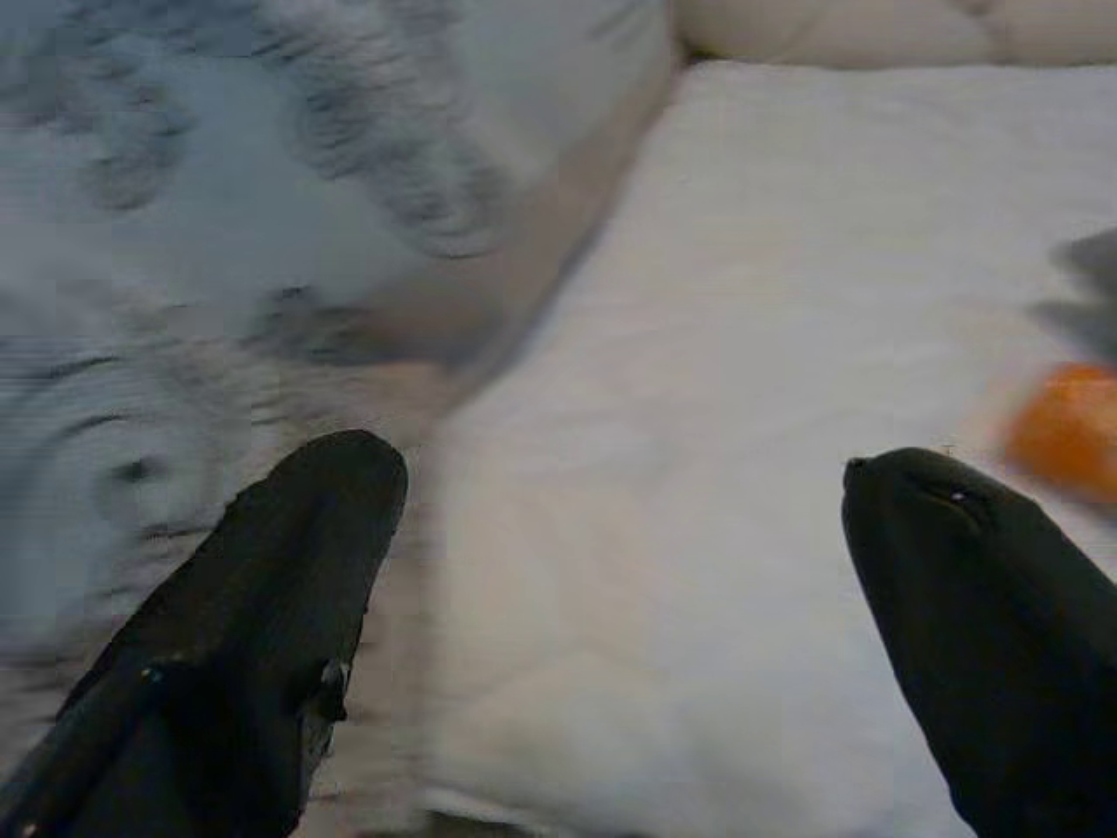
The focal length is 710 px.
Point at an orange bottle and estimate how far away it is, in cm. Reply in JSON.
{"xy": [1069, 430], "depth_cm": 33.5}
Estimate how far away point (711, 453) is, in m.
0.40
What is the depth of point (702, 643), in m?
0.31
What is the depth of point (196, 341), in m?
0.25
